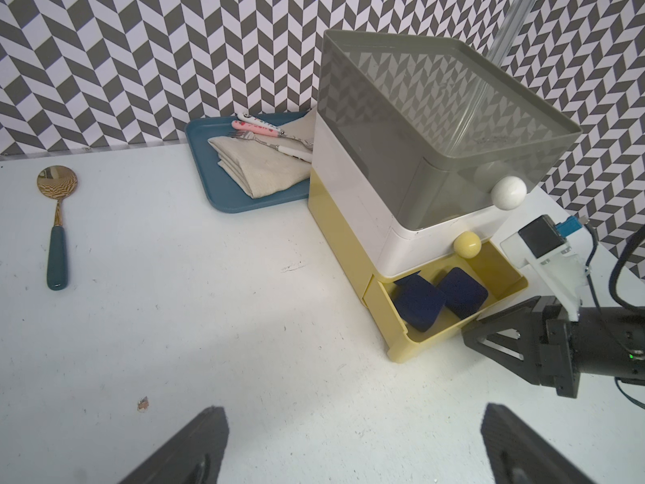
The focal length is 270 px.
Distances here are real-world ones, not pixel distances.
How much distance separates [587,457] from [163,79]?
745 millimetres

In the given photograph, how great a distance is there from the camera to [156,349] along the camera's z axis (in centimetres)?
29.4

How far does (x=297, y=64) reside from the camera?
0.519 meters

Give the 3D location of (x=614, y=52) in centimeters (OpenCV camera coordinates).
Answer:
(57.5, -35.3, 51.7)

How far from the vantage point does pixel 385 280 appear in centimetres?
30.5

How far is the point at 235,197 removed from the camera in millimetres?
432

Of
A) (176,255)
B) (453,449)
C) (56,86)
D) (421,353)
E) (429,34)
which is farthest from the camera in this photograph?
(429,34)

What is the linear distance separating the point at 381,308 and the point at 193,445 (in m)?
0.264

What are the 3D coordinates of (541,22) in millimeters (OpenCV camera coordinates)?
(500, -469, 615)

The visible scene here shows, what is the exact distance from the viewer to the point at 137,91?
0.447m

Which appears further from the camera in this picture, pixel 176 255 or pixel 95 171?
pixel 95 171

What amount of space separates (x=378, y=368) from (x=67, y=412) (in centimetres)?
30.6

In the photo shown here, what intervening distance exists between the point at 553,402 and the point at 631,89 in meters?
0.592

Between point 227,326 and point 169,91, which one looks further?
point 169,91

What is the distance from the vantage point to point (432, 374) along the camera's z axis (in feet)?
1.030

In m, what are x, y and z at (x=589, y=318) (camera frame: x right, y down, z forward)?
(0.237, 0.063, 0.219)

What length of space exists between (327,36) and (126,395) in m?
0.380

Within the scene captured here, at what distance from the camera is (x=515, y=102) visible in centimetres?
29.8

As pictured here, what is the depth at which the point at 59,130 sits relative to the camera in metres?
0.437

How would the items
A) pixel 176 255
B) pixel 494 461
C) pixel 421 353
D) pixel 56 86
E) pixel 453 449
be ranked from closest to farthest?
1. pixel 494 461
2. pixel 453 449
3. pixel 421 353
4. pixel 176 255
5. pixel 56 86

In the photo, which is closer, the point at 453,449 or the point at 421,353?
the point at 453,449

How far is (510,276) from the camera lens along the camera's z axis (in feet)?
1.190

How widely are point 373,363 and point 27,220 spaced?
46.5 cm
